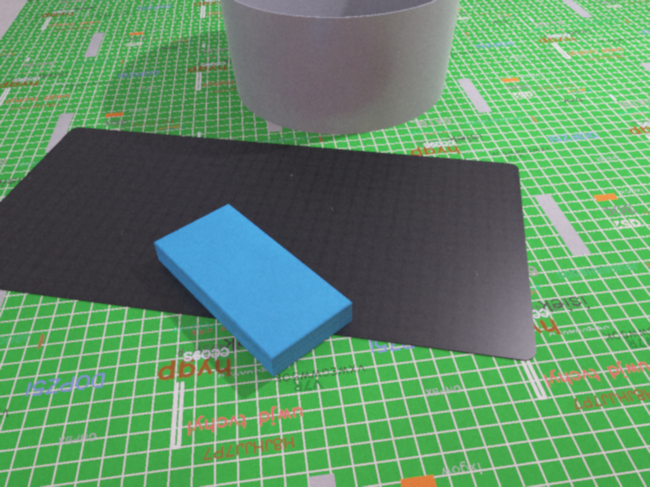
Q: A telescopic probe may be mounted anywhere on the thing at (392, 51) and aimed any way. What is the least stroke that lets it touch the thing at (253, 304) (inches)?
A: Around 5.5 inches.
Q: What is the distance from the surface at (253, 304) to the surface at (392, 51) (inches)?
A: Around 10.2 inches.
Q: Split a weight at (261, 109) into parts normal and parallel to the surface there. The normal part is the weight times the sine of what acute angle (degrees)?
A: Around 3 deg.
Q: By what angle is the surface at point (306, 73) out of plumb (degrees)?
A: Around 3 deg.
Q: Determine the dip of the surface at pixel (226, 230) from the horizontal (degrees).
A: Around 0 deg.
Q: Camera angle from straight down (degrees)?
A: Around 48 deg.
